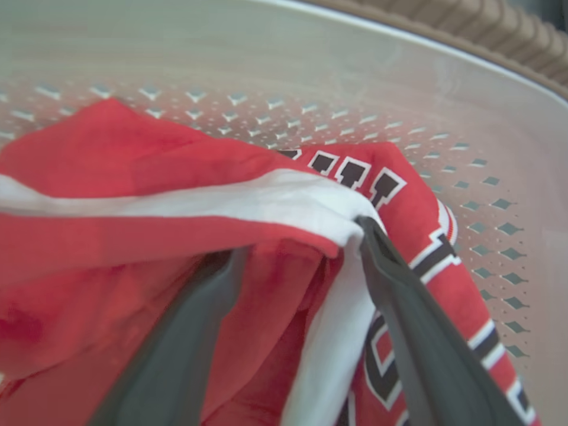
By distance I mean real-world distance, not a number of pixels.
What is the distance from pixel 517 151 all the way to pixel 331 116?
77mm

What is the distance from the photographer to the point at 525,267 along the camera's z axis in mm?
125

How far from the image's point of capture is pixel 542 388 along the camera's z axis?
4.77 inches

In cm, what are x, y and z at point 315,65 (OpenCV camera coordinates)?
(0.9, -4.1, 7.7)

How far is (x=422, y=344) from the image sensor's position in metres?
0.06

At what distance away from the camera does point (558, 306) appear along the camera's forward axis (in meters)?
0.11

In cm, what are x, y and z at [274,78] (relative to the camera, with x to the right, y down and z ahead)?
(-0.3, -3.9, 8.3)

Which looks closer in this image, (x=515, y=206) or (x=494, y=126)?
(x=494, y=126)

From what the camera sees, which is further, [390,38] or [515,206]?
[515,206]

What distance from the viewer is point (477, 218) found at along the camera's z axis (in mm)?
139

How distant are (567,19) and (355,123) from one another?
33.7 cm

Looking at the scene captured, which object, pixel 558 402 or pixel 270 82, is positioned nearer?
pixel 270 82

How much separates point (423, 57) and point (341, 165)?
57mm

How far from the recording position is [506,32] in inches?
2.35

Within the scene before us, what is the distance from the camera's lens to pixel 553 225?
0.11m

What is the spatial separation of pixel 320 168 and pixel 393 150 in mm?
32

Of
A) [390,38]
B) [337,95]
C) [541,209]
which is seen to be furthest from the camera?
[541,209]

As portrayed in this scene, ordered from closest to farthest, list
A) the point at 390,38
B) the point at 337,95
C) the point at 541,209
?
the point at 390,38 < the point at 337,95 < the point at 541,209

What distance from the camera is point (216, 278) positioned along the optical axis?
0.270 feet

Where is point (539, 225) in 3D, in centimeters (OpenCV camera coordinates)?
(11.3, 0.6, 11.4)

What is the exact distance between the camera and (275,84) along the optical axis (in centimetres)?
8.6

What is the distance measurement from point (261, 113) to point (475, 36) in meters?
0.07

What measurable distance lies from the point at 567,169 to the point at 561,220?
0.02m
